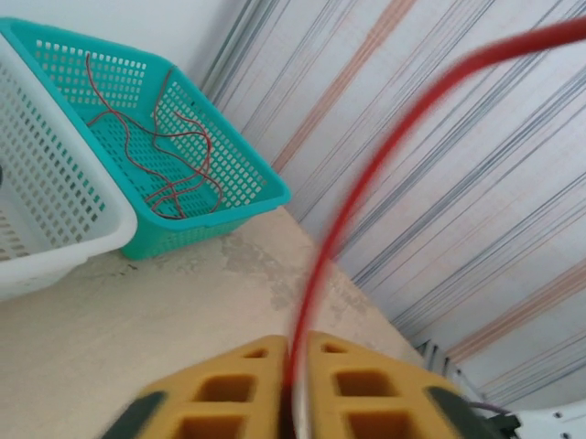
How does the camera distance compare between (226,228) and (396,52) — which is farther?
(396,52)

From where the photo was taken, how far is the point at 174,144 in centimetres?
61.3

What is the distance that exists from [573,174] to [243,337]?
1.808 feet

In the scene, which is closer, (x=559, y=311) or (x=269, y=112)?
(x=559, y=311)

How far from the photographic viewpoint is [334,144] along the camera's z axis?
72.0cm

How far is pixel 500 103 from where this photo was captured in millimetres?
574

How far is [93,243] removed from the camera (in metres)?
0.274

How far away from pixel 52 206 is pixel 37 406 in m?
0.178

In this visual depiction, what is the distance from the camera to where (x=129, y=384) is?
320 millimetres

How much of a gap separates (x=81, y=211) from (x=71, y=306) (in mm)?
91

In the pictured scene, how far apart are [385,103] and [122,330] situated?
1.850 feet

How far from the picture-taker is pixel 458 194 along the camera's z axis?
63.0 cm

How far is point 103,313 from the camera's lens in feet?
1.152

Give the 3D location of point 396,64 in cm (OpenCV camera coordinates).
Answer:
(19.3, -27.5, 63.7)

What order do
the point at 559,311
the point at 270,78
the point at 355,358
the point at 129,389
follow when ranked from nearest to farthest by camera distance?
the point at 355,358 < the point at 129,389 < the point at 559,311 < the point at 270,78

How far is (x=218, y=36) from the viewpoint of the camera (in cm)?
79.6

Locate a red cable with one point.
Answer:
(366,183)

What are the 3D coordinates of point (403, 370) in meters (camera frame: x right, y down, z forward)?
(0.022, 0.030, 0.069)
